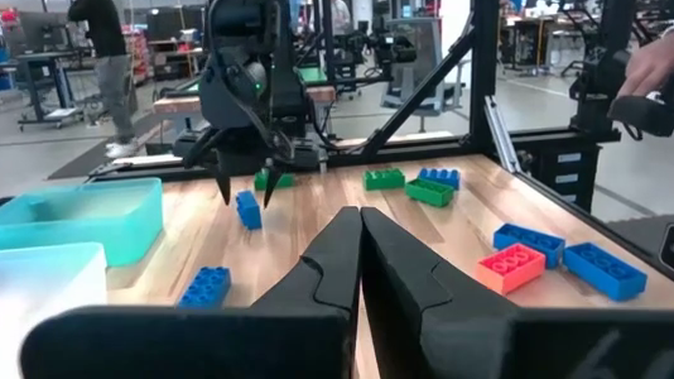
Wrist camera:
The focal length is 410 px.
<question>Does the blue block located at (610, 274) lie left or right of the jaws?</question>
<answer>Right, judging by the image.</answer>
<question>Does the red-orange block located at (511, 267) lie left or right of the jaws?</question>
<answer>Right, judging by the image.</answer>
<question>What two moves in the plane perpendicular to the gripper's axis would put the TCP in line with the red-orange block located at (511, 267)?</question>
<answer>Move 16.3 cm right and 17.5 cm down.</answer>
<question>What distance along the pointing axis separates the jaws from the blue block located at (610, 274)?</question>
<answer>Approximately 21.2 cm.</answer>
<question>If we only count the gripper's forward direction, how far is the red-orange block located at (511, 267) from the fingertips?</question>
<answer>Approx. 23.2 cm.</answer>
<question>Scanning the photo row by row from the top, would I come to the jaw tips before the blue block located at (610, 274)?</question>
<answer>Yes.</answer>
